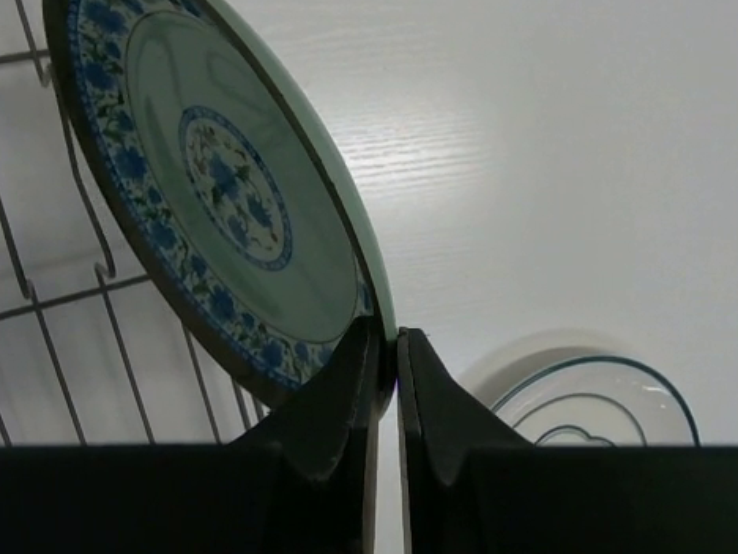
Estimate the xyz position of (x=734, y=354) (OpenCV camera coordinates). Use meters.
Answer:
(0.271, 0.058, 0.449)

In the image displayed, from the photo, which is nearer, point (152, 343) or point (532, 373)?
point (152, 343)

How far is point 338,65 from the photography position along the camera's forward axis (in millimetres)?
329

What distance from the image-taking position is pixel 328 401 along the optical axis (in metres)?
0.096

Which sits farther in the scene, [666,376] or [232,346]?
[666,376]

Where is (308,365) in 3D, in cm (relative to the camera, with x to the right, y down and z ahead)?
(-1.9, 2.8, 19.7)

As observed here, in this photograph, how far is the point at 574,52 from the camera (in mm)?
367

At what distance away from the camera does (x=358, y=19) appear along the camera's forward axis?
327 mm

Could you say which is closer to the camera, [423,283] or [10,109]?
[10,109]

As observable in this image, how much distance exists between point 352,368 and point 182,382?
24.6 centimetres

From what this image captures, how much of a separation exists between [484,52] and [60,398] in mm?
294

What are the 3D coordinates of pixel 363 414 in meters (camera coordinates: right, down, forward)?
(-0.001, 0.021, 0.095)

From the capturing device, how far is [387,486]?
14.91 inches

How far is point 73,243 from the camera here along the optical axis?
0.307 meters

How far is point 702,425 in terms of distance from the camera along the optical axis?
17.82 inches

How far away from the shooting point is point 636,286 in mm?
411

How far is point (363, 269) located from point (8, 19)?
0.246 metres

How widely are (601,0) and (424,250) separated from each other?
189 millimetres

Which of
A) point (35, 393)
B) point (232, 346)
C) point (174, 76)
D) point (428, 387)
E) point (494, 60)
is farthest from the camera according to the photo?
point (494, 60)

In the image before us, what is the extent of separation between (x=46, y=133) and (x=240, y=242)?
0.523 ft

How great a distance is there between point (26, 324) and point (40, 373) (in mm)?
26

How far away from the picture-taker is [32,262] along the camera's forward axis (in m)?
0.303

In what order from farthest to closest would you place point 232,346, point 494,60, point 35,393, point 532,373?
1. point 532,373
2. point 494,60
3. point 35,393
4. point 232,346
